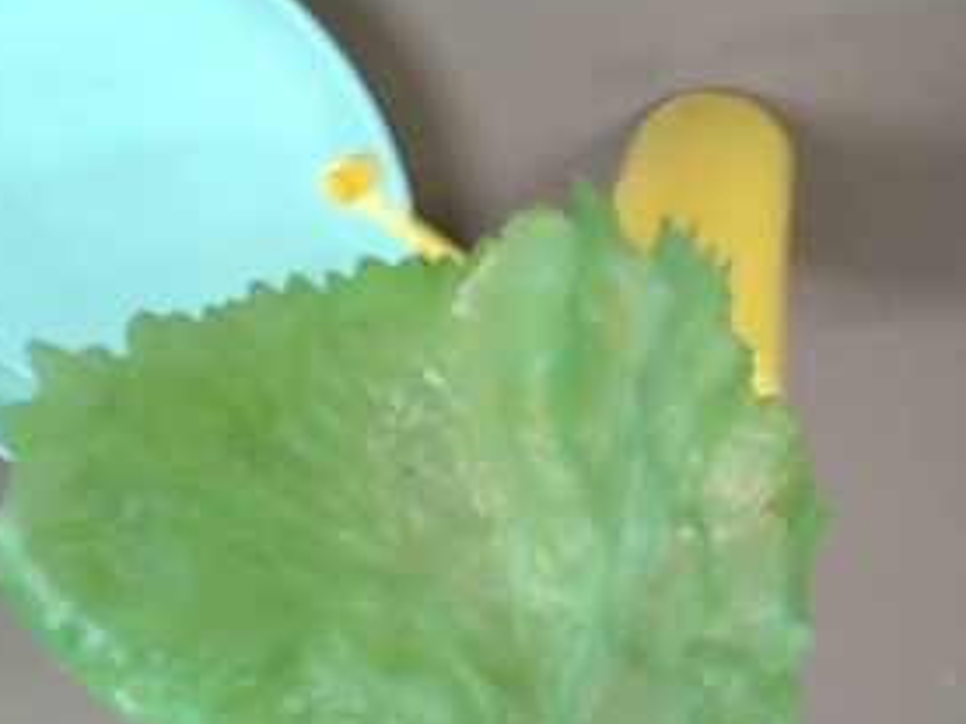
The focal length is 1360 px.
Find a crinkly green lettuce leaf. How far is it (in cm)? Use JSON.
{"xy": [432, 547], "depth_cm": 14.3}
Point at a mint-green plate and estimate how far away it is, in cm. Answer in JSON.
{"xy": [43, 113], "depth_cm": 40.1}
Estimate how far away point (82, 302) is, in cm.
43.6
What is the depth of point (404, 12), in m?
0.376
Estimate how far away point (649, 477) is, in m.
0.158
